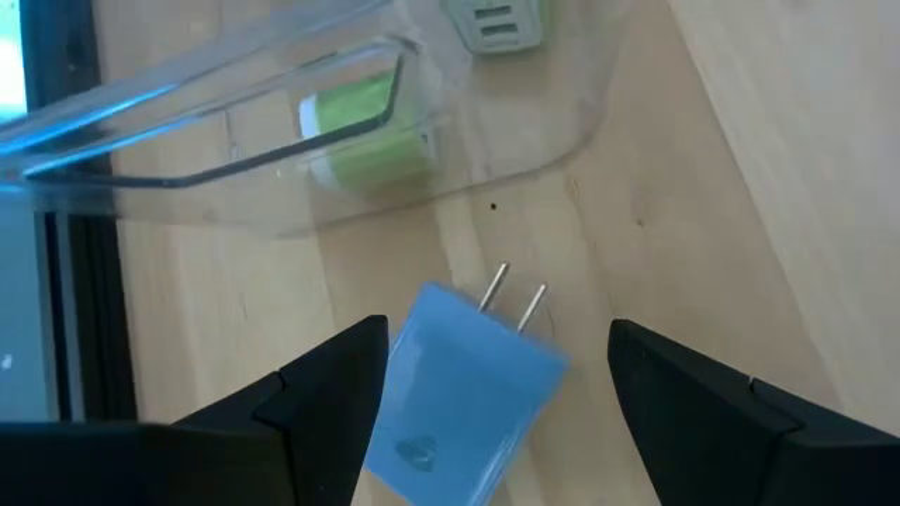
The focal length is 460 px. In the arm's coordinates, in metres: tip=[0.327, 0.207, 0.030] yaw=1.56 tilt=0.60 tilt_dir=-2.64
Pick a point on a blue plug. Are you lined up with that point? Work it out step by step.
Blue plug: at (473, 377)
Going straight down, the gripper lands at: (509, 336)
Offset right in the image ≈ -0.010 m
Offset up in the image ≈ -0.011 m
Image right, in the arm's axes = (cos(yaw), sin(yaw)) = (cos(1.56), sin(1.56)) = (0.011, 1.000)
Image up, in the arm's axes = (-sin(yaw), cos(yaw)) = (-1.000, 0.011)
Move = offset right · image right + offset up · image up = -0.010 · (0.011, 1.000) + (-0.011) · (-1.000, 0.011) = (0.011, -0.010) m
Target = tip + move = (0.327, 0.207) + (0.011, -0.010) = (0.338, 0.197) m
Length of the move = √(0.011² + (-0.010)²) = 0.015 m
Lined up (within 0.02 m)? 0.015 < 0.02, so yes
